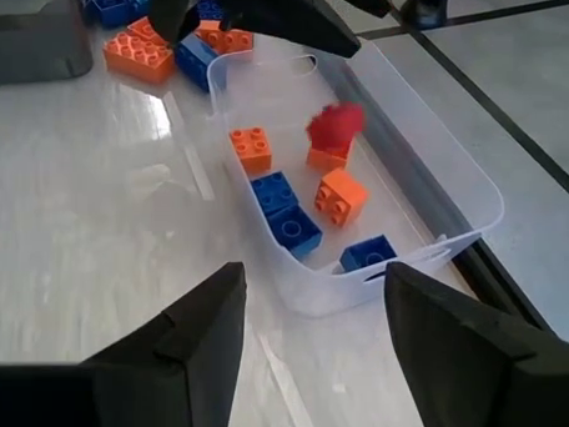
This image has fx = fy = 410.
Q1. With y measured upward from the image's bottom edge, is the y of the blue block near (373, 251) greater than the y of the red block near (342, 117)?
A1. no

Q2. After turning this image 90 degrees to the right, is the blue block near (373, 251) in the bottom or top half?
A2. bottom

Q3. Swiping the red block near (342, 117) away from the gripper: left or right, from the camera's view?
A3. right

